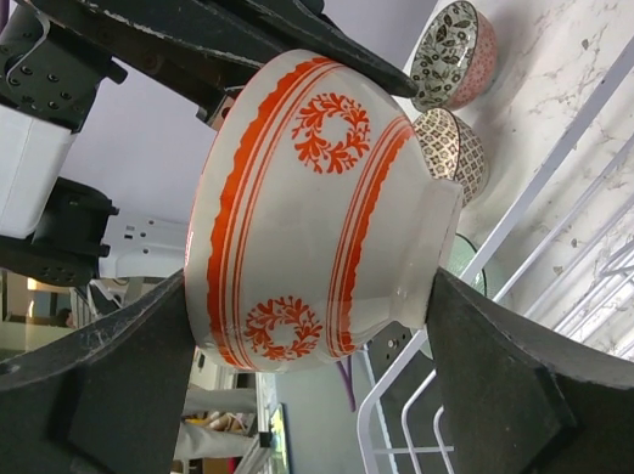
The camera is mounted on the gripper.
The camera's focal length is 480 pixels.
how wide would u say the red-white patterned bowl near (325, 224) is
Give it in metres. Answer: 0.068m
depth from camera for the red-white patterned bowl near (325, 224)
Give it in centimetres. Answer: 12.1cm
